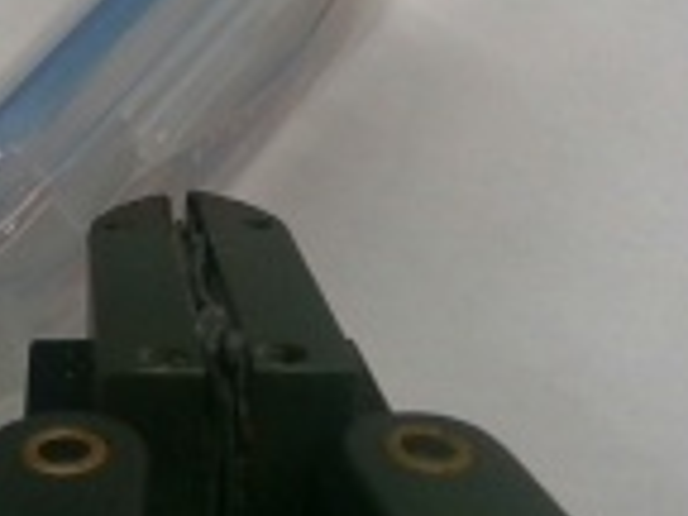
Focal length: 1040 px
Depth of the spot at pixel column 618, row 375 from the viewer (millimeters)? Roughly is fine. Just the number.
159

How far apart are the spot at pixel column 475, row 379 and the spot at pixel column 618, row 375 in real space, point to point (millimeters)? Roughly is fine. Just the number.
20

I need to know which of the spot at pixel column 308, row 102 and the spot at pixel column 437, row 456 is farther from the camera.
spot at pixel column 308, row 102

